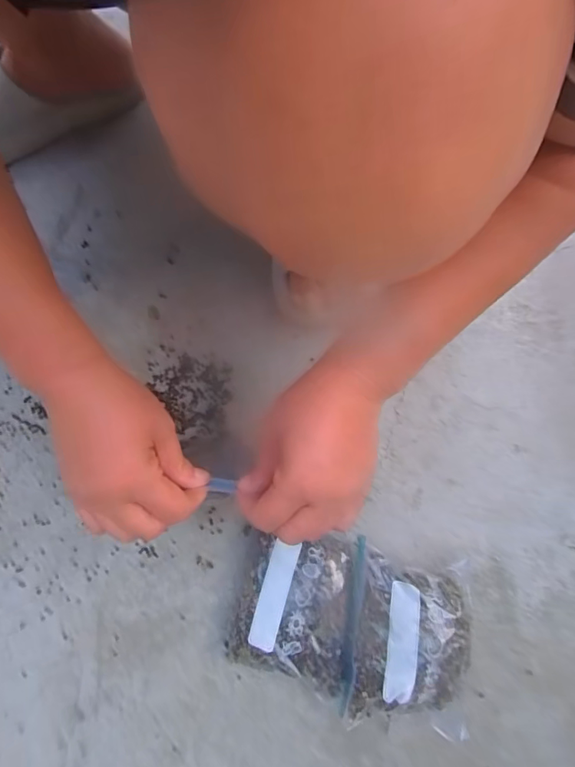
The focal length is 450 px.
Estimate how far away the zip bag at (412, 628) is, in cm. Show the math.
Edge pixels: (359, 536), (359, 717)
True span ≈ 16.3 cm
Apparent span = 717 - 536 = 181 px
Distance = focal length · true span / apparent span = 450 · 16.3 / 181 = 40.5 cm
